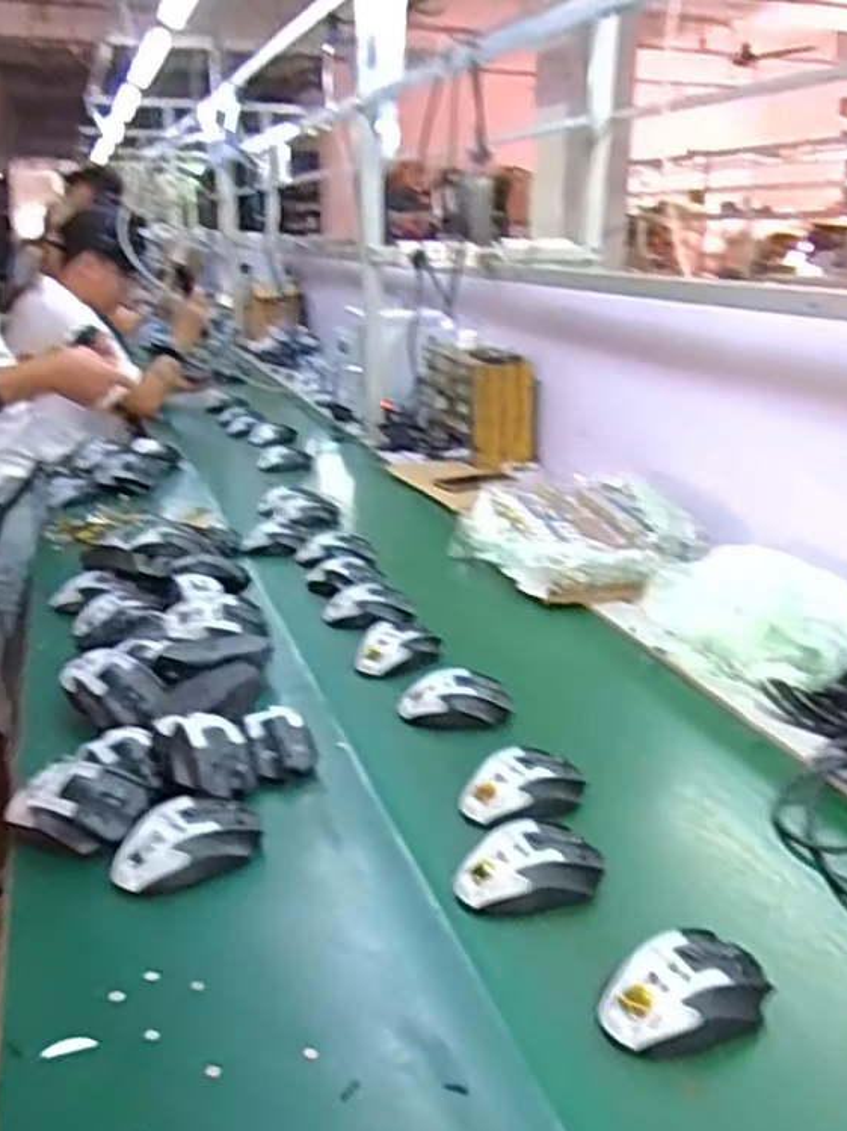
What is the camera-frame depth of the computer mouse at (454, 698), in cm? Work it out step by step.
Opposite edges: (397, 703), (513, 703)
Real span across the view ≈ 12.2 cm
Span in the image = 513 - 397 = 116 px
Focal length ≈ 950 px
Depth = focal length · real span / span in the image = 950 · 12.2 / 116 = 99.9 cm
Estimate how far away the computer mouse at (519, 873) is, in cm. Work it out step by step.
Opposite edges: (451, 887), (604, 860)
Real span across the view ≈ 12.0 cm
Span in the image = √((604 - 451)² + (887 - 860)²) = 155 px
Depth = focal length · real span / span in the image = 950 · 12.0 / 155 = 73.5 cm
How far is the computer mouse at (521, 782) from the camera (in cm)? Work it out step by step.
Opposite edges: (458, 798), (586, 782)
Real span across the view ≈ 11.5 cm
Span in the image = √((586 - 458)² + (798 - 782)²) = 129 px
Depth = focal length · real span / span in the image = 950 · 11.5 / 129 = 84.7 cm
